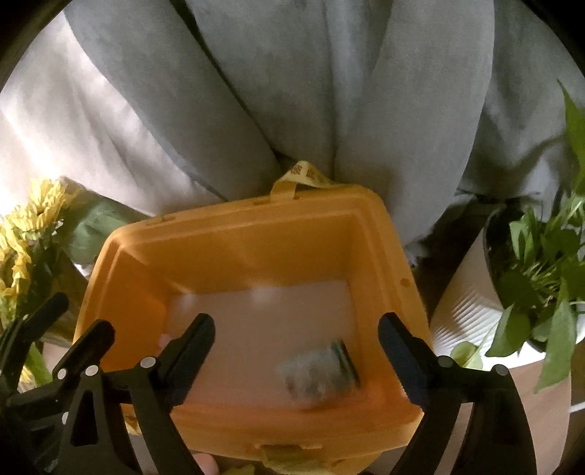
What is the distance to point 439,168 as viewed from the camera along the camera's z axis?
13.3 cm

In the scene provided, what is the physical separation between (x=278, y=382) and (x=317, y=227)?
0.565ft

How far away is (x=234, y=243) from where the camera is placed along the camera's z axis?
211 millimetres

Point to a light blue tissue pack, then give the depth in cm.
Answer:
(322, 369), 19.1 cm

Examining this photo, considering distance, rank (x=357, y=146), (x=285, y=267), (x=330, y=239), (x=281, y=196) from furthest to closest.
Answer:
(x=285, y=267) → (x=330, y=239) → (x=281, y=196) → (x=357, y=146)

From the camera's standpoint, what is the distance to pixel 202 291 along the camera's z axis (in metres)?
0.288

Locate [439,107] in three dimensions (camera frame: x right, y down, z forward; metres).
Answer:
(0.079, -0.079, 0.086)

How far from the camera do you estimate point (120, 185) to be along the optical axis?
18.5 centimetres

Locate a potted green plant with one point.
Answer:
(541, 263)

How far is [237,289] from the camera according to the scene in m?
0.288

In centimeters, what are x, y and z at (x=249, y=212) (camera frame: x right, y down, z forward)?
(-4.0, -3.3, 18.9)

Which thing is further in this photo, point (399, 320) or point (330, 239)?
point (330, 239)

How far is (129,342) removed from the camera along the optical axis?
186mm

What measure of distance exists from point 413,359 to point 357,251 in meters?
0.143

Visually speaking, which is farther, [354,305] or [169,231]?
[354,305]

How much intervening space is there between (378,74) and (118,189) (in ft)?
0.865

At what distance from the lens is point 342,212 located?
0.616 feet

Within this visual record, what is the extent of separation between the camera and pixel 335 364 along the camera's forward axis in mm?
192

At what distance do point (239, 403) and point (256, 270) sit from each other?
0.517 feet
